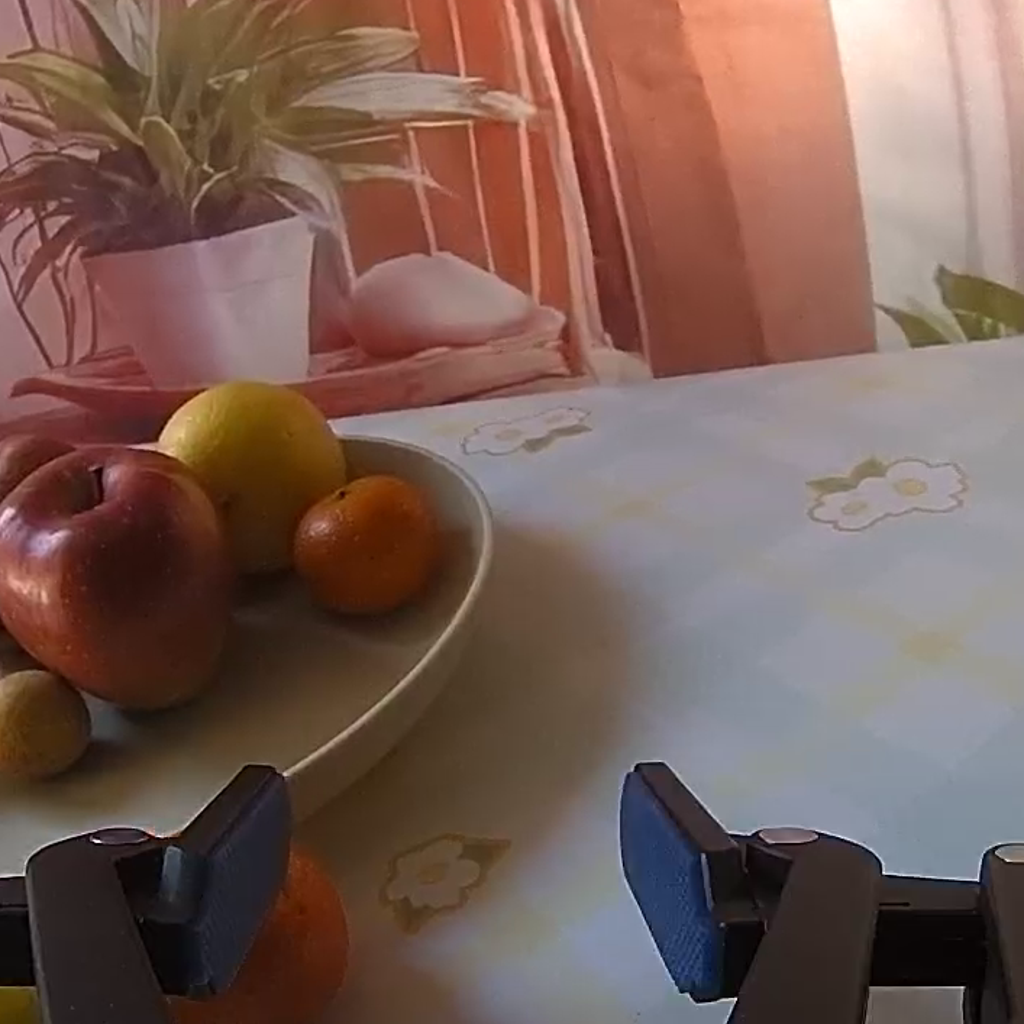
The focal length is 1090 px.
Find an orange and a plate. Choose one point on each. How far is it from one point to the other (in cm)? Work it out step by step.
Orange: pixel (370, 543), depth ≈ 26.5 cm
Plate: pixel (313, 694), depth ≈ 25.1 cm
Difference in the image plane ≈ 3.7 cm
Depth difference = 26.5 - 25.1 = 1.4 cm
Total distance = √(difference in the image plane² + depth difference²) = √(3.7² + 1.4²) = 4.0 cm
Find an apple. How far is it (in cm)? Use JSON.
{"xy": [112, 575], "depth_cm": 22.8}
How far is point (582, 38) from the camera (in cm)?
42.9
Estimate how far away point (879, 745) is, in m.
0.20
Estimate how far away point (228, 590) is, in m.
0.25
